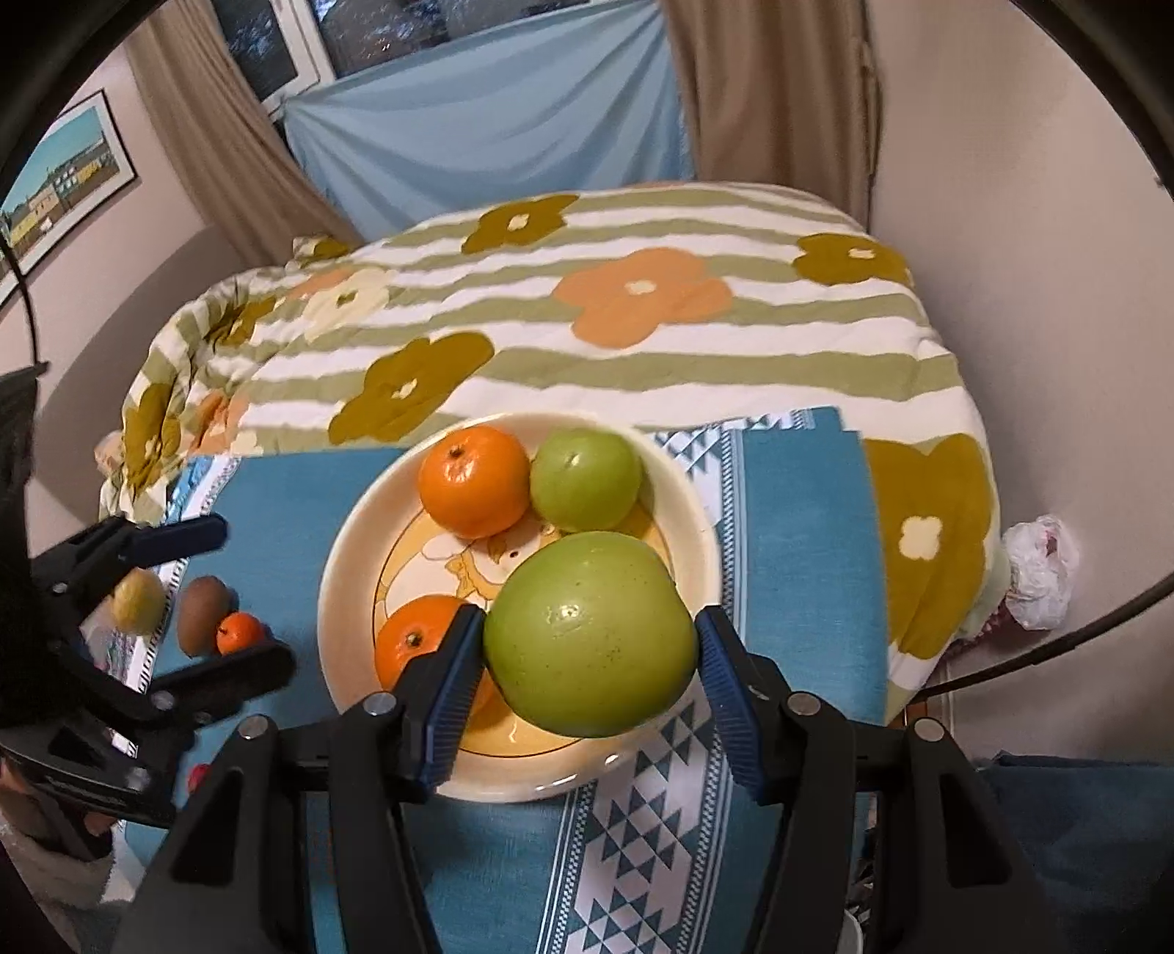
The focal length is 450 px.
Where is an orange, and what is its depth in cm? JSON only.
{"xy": [475, 475], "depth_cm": 20.8}
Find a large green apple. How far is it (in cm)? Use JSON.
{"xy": [588, 630], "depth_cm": 9.4}
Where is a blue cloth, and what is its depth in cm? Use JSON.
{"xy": [467, 137], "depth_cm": 102.3}
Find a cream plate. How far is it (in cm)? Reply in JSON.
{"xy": [389, 555], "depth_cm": 24.3}
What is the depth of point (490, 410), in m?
0.574
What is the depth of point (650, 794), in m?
0.161
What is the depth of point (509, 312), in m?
0.690
